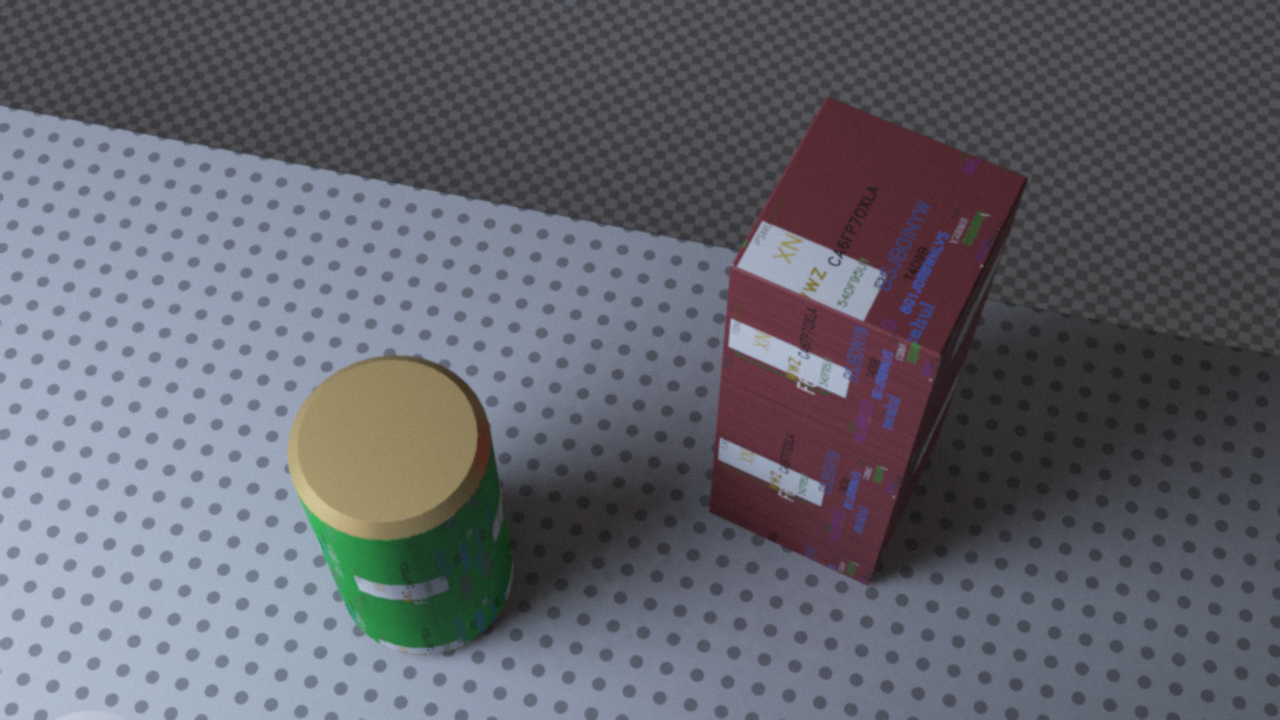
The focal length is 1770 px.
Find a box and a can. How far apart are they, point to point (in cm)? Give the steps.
Box: pixel (852, 332), depth ≈ 52.2 cm
Can: pixel (405, 501), depth ≈ 56.0 cm
Difference across the image ≈ 14.7 cm
Depth difference = 56.0 - 52.2 = 3.8 cm
Total distance = sqrt(difference across the image^2 + depth difference^2) = sqrt(14.7^2 + 3.8^2) = 15.2 cm
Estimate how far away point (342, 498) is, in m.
0.560
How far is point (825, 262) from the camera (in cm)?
52.5
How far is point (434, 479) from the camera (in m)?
0.563
